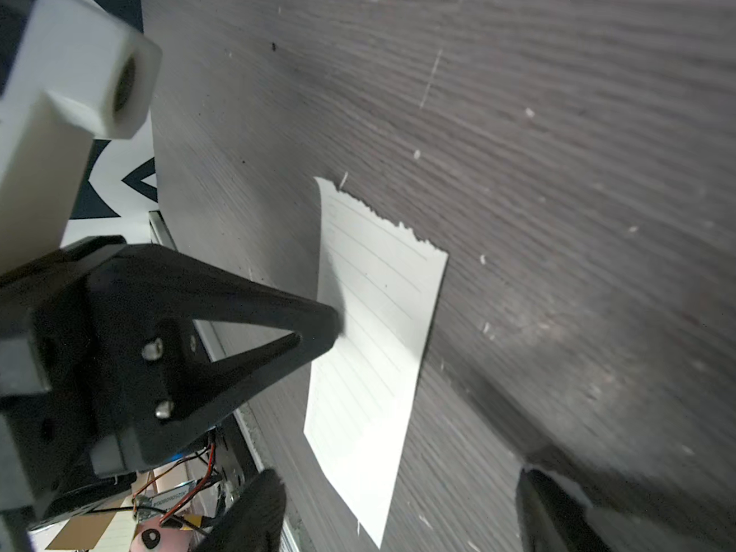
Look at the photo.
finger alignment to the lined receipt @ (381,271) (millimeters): left 12 / up 29
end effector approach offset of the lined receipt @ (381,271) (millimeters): 56
